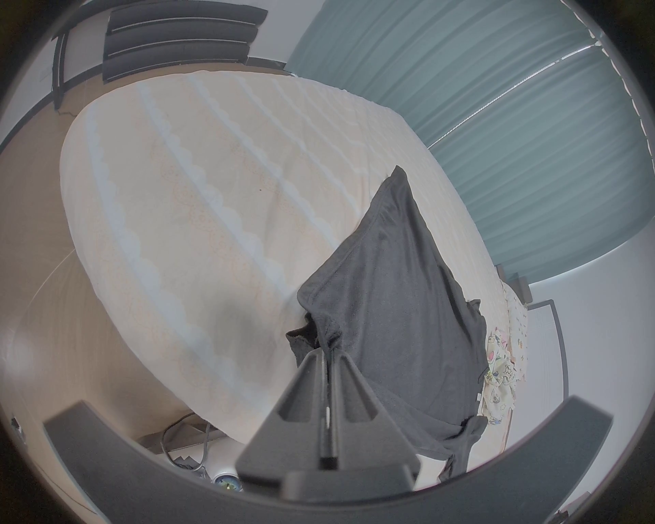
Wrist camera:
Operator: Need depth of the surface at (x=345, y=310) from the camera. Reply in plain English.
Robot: The surface at (x=345, y=310) is at a depth of 16.1 centimeters.
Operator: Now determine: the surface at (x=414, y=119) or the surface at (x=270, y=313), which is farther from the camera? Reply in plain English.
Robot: Between the surface at (x=414, y=119) and the surface at (x=270, y=313), the more distant from the lens is the surface at (x=414, y=119).
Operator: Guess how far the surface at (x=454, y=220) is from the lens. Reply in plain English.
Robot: As far as I can tell, the surface at (x=454, y=220) is 57.4 centimeters from the camera.
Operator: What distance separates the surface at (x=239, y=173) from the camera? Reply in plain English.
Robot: In this image, the depth of the surface at (x=239, y=173) is roughly 15.4 centimeters.
